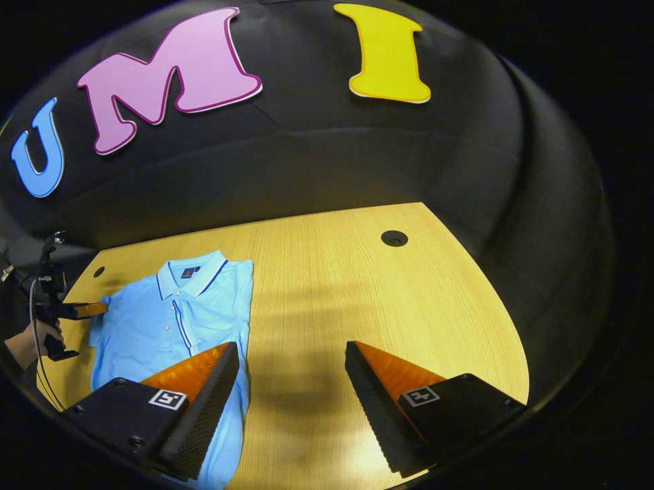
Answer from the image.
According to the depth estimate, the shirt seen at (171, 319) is 284 mm from the camera.
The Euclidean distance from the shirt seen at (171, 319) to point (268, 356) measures 196 mm.
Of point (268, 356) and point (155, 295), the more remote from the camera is point (155, 295).
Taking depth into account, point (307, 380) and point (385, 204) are 469 mm apart.
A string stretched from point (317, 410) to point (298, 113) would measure 490 mm.
